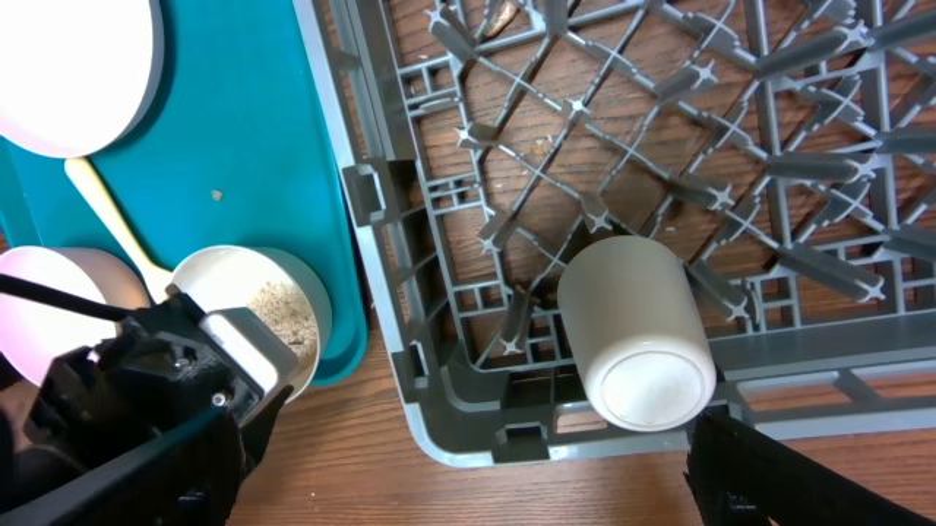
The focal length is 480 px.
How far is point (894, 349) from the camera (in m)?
0.239
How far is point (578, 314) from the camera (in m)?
0.240
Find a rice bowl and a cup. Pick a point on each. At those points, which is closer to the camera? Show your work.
Rice bowl: at (271, 298), depth ≈ 34.9 cm
Cup: at (635, 329), depth ≈ 20.4 cm
Depths: 20.4 < 34.9
Closer to the camera: cup
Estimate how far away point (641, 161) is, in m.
0.277
